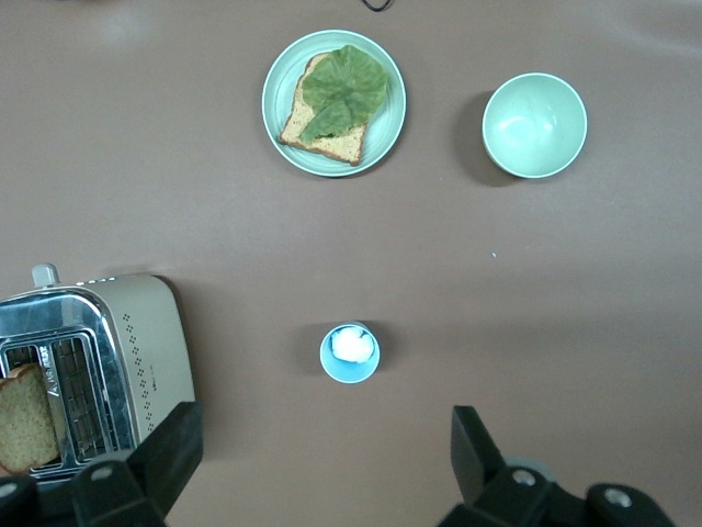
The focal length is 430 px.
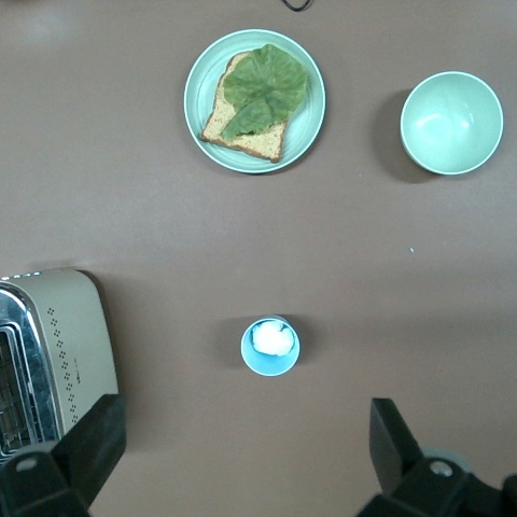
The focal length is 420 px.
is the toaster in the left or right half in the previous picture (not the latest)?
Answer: left
